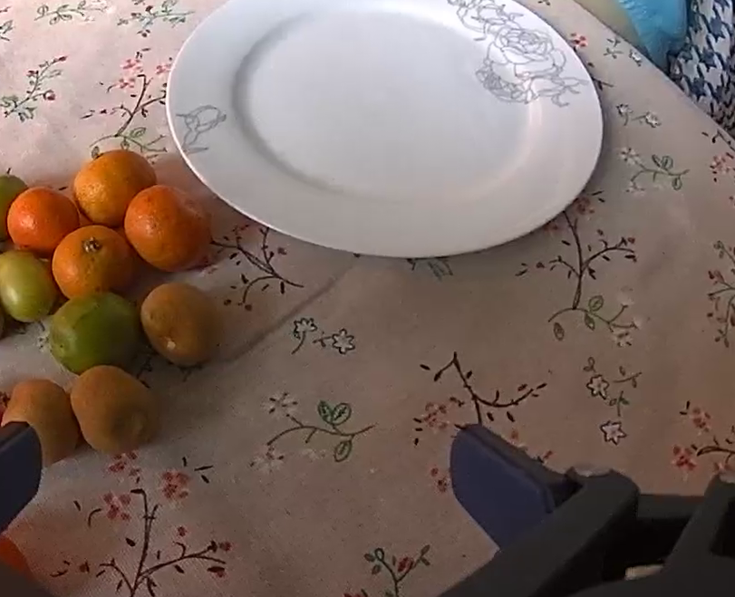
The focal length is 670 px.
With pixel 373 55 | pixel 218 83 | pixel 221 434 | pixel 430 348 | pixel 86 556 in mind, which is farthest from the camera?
pixel 373 55

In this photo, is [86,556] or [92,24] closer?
[86,556]

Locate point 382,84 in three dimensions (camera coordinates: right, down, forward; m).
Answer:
(0.009, -0.103, 0.318)

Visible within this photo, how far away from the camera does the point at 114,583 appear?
0.187 m

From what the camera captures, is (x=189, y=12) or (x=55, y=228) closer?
(x=55, y=228)

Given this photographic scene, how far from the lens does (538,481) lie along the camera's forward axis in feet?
0.344

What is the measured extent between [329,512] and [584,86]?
231 mm

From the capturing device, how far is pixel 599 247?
27.6 cm

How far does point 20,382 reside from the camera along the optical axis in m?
0.202

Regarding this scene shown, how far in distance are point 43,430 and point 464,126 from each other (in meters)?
0.221

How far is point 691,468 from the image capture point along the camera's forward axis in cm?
22.9

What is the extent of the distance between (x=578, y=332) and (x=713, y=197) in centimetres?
11.3

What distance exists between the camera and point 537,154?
0.954ft

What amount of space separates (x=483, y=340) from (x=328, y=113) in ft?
0.422

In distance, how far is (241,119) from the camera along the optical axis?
0.965 feet

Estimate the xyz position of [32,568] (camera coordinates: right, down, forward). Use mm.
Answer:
(-104, 89, 185)

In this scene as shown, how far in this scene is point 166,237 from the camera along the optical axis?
23.8 centimetres

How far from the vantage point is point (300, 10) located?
339 mm

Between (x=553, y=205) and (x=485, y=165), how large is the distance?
0.038m

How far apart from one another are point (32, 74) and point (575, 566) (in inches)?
13.91

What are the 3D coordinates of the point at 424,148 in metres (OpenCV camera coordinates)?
(0.026, -0.066, 0.295)

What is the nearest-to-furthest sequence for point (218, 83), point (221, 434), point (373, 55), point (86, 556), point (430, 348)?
1. point (86, 556)
2. point (221, 434)
3. point (430, 348)
4. point (218, 83)
5. point (373, 55)

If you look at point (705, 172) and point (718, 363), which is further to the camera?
point (705, 172)
